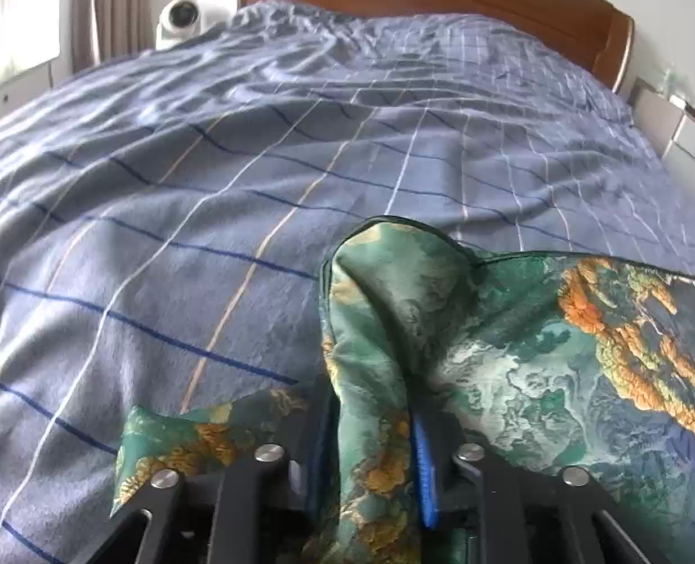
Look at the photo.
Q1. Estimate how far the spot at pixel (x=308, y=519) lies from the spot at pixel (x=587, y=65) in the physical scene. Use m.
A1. About 2.028 m

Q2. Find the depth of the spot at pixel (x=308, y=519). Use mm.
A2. About 60 mm

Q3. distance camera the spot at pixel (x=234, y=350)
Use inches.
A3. About 4.9 in

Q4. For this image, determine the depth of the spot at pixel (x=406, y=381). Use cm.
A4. About 10.4 cm

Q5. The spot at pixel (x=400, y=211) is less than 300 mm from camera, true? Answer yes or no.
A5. Yes

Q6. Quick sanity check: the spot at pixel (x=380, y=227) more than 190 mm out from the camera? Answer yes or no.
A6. No

